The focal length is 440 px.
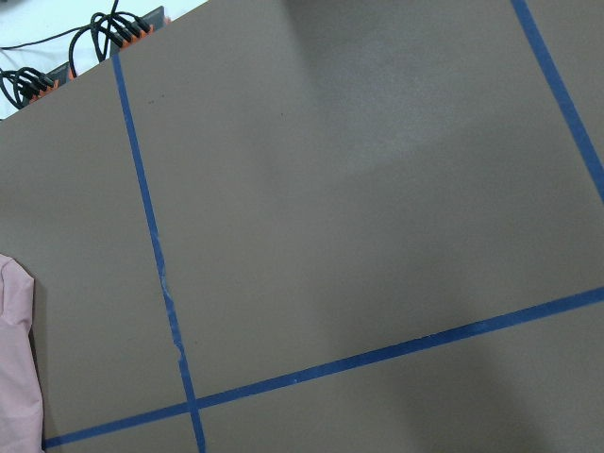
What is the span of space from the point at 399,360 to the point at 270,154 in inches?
8.93

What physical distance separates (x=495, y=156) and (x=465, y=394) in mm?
197

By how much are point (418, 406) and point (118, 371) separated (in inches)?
12.20

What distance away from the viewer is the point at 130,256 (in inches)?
18.70

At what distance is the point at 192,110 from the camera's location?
0.468m

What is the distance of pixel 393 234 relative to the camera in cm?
38.5

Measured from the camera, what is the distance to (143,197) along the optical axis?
47.7 cm

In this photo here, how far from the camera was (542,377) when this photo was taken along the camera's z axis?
336 mm

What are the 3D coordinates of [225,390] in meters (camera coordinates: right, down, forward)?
(-0.076, 0.160, 0.422)

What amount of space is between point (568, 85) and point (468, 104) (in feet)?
0.251

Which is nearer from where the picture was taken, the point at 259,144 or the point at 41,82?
the point at 259,144

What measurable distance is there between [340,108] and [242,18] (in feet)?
0.504

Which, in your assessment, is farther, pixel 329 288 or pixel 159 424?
pixel 159 424

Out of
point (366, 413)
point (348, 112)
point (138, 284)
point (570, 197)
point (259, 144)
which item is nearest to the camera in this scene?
point (570, 197)

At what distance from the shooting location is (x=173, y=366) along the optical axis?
443 mm

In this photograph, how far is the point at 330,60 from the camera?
42.2cm

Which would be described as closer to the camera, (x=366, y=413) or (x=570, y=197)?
(x=570, y=197)

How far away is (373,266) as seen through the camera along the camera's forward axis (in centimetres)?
38.7

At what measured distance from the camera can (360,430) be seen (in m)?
0.376

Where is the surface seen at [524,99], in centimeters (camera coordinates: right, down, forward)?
(18.3, -10.4, 36.1)

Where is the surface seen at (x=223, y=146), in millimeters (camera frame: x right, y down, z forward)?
(-83, -81, 451)

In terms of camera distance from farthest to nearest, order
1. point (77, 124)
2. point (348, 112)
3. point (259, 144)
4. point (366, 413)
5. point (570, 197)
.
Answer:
point (77, 124) > point (259, 144) > point (348, 112) > point (366, 413) > point (570, 197)

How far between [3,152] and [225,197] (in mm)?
333
